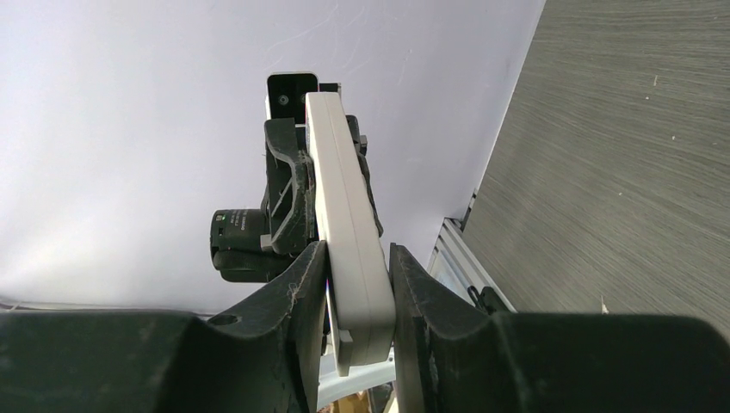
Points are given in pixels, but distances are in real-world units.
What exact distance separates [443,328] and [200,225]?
73.1 cm

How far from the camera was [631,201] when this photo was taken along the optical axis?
38.7 centimetres

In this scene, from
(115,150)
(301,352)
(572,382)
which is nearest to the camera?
(572,382)

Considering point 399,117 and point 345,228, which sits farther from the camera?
point 399,117

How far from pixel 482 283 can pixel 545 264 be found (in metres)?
0.152

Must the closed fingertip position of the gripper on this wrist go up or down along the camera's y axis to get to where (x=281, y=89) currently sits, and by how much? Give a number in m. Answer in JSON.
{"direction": "up", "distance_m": 0.111}

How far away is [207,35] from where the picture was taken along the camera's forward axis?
573mm

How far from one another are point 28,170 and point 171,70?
30.4cm

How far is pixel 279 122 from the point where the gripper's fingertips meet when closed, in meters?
0.158

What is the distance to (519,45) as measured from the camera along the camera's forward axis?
641 millimetres

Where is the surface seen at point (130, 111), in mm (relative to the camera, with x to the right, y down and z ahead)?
(-388, -158, 604)

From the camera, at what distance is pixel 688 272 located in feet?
1.074

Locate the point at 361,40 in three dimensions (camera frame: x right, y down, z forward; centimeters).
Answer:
(-0.9, -27.8, 61.3)

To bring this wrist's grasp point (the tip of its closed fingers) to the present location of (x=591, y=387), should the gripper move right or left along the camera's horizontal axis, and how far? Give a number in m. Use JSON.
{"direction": "right", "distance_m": 0.022}

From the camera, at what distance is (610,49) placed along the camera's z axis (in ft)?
1.417

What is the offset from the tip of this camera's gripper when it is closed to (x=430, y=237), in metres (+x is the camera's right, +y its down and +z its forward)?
(0.143, 0.049, 0.671)

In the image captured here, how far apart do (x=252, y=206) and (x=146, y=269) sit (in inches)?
10.10

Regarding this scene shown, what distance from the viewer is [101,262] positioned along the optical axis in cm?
71.7

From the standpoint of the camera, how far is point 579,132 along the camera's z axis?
46.5cm

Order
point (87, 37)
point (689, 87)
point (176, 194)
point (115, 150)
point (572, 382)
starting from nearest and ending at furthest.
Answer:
point (572, 382) < point (689, 87) < point (87, 37) < point (115, 150) < point (176, 194)

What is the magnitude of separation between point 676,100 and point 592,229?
0.154 metres

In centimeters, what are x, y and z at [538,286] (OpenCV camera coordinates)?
(23.3, 10.8, 50.5)

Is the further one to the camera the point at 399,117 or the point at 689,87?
the point at 399,117

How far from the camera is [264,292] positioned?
9.2cm

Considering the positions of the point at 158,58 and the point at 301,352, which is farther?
the point at 158,58

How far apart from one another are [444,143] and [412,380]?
2.243ft

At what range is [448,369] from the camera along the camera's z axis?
51 millimetres
